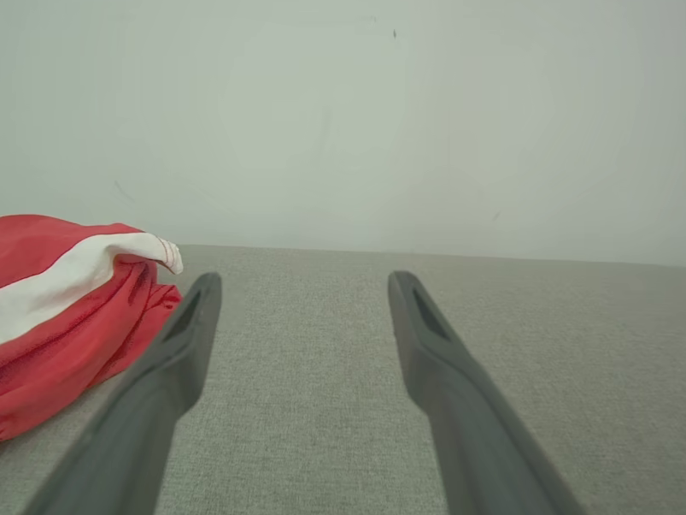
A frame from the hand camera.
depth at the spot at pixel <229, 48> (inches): 21.7
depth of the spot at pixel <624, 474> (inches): 9.6
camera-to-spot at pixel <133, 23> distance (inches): 21.0
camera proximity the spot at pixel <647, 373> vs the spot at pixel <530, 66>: spot at pixel <647, 373>
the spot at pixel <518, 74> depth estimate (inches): 23.0
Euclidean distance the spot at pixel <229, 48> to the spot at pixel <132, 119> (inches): 6.9
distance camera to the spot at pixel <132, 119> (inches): 22.8
